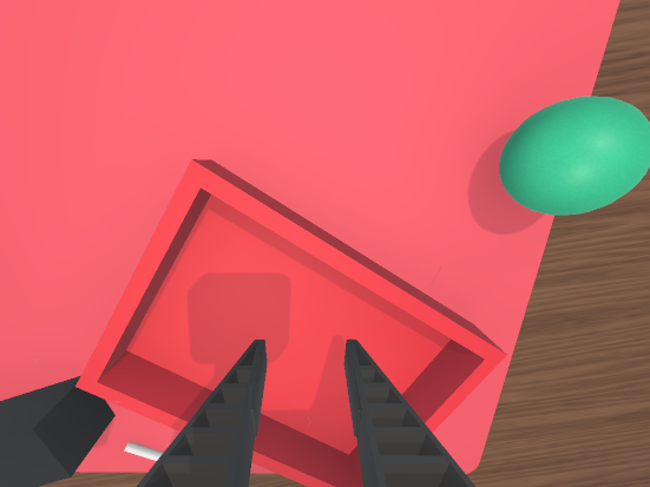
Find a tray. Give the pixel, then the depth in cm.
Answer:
[296,318], 13.4 cm

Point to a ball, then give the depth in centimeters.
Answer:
[577,156], 9.1 centimeters

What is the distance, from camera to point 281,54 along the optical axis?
0.106 metres

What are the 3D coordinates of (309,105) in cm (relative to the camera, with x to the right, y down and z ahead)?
(-0.7, -5.5, 11.2)

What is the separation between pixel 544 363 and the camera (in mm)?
160

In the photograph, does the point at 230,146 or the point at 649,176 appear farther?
the point at 649,176

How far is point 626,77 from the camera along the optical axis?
12.3cm

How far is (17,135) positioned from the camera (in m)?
0.103

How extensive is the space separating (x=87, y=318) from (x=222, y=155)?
10.2 cm

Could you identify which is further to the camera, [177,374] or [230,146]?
[177,374]

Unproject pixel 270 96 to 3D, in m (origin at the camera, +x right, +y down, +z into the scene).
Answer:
(-0.022, -0.058, 0.110)

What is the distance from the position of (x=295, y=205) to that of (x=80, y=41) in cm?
9.8

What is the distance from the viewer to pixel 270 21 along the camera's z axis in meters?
0.103

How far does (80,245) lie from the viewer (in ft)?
0.385

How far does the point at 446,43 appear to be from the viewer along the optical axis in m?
0.111

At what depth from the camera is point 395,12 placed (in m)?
0.107

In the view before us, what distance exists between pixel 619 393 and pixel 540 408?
0.044 m

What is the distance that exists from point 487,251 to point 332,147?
8.7 cm

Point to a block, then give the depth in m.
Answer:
(15, 445), 0.106 m
